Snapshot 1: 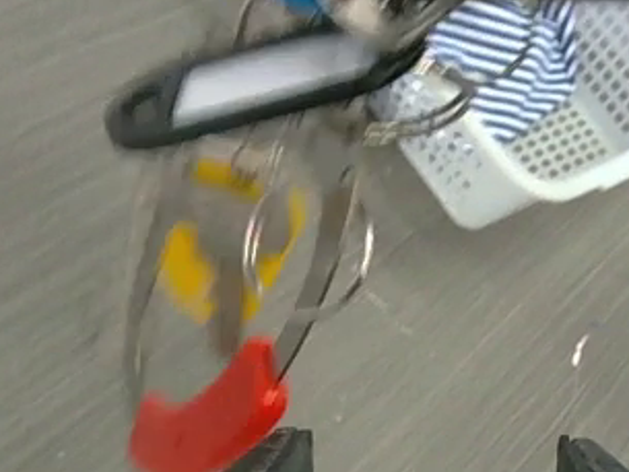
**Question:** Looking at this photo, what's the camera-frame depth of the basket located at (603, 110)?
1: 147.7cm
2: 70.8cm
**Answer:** 2: 70.8cm

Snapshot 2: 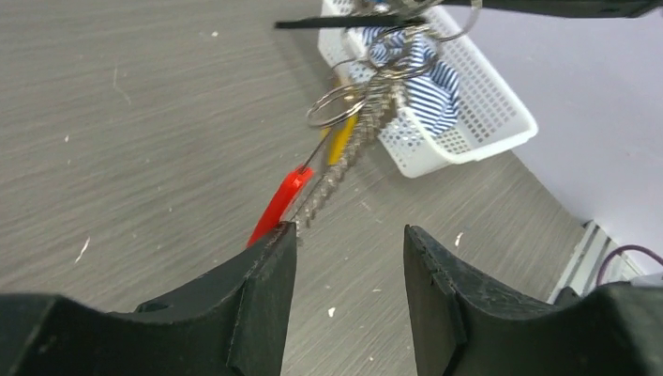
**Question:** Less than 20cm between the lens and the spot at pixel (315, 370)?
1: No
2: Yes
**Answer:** 1: No

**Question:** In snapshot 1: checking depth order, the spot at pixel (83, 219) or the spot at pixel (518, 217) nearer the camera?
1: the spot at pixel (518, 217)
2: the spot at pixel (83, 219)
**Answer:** 2: the spot at pixel (83, 219)

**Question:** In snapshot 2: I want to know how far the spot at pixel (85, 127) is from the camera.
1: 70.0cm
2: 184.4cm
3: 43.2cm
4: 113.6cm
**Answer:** 3: 43.2cm

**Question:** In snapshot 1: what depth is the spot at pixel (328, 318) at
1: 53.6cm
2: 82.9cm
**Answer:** 1: 53.6cm

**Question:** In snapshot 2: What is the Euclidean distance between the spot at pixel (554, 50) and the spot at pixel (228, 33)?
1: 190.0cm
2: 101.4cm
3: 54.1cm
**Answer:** 3: 54.1cm

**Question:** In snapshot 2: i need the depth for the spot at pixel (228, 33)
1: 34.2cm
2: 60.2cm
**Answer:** 2: 60.2cm

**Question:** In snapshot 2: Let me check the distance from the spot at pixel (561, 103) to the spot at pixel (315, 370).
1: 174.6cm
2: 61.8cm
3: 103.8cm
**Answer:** 2: 61.8cm

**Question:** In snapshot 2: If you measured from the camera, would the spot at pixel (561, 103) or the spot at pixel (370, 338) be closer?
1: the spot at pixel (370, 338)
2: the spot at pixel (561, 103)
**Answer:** 1: the spot at pixel (370, 338)

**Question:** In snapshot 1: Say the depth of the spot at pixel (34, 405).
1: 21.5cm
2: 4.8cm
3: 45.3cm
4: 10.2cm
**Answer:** 3: 45.3cm

